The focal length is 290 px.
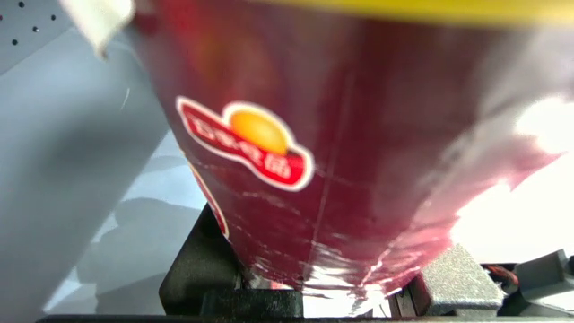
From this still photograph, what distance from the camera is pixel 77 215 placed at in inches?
9.37

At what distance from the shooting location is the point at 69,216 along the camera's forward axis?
0.773ft

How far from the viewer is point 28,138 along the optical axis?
0.253 metres

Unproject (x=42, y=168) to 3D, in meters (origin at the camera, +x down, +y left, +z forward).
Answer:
(0.002, 0.207, 0.247)

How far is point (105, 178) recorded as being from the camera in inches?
10.30

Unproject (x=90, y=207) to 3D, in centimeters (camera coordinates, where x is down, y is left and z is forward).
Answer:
(3.5, 16.5, 24.5)

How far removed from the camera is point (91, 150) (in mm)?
269

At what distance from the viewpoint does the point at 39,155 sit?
25.0 cm

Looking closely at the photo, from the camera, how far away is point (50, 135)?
26.2 cm

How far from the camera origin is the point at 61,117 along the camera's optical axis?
273mm

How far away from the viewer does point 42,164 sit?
248mm
